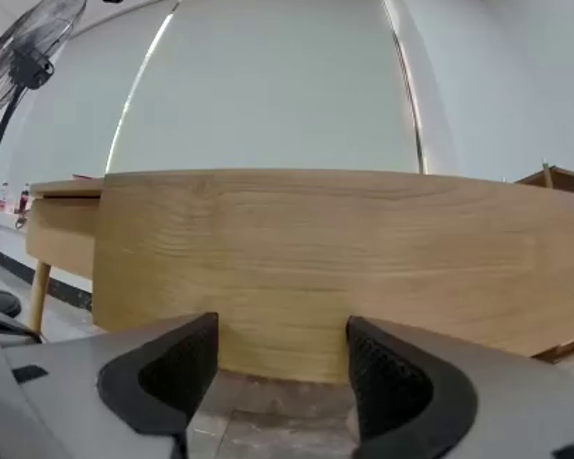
Looking through the camera, pixel (255, 20) is about 1060 mm away.
Judging by eye, pixel (192, 26) is 1079 mm from the camera.
Between pixel (392, 42) and pixel (261, 272), the nearer to the camera turns out to be pixel (261, 272).
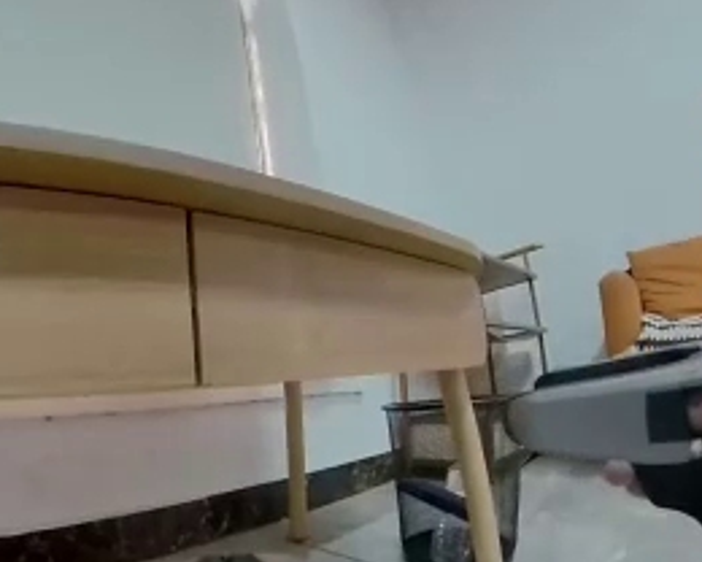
Looking through the camera, pixel (476, 314) is about 531 mm away.
Judging by eye, pixel (473, 71) is 2171 mm from the camera.
Between pixel (244, 312) and pixel (549, 290), the nearer to the camera turns out to be pixel (244, 312).
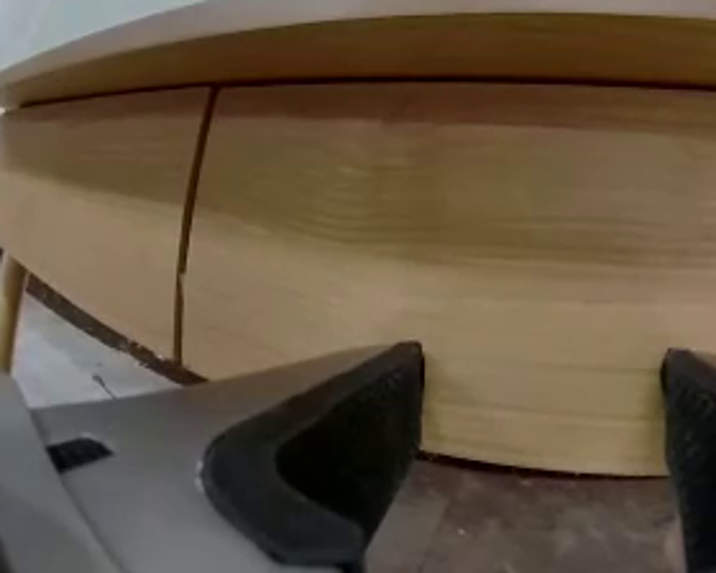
Looking through the camera, pixel (236, 200) is about 142 mm away.
Judging by eye, pixel (425, 198) is 113 mm from the camera.
Between pixel (566, 1) and pixel (464, 98), the nearer to the camera turns out to be pixel (566, 1).
